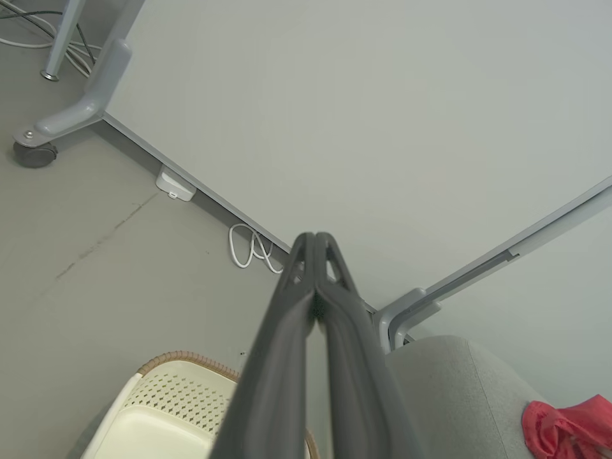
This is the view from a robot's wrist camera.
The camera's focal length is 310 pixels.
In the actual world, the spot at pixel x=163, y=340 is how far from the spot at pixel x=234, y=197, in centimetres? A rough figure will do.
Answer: My estimate is 37 cm.
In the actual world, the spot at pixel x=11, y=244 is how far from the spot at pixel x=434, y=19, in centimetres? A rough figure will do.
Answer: My estimate is 82 cm.
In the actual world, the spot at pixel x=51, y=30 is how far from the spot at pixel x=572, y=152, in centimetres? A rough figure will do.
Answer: My estimate is 138 cm.
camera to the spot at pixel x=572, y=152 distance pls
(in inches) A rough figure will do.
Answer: 25 in, roughly.
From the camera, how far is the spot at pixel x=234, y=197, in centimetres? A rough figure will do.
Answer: That's 81 cm.
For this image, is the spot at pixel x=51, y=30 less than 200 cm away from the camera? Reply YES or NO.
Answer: YES
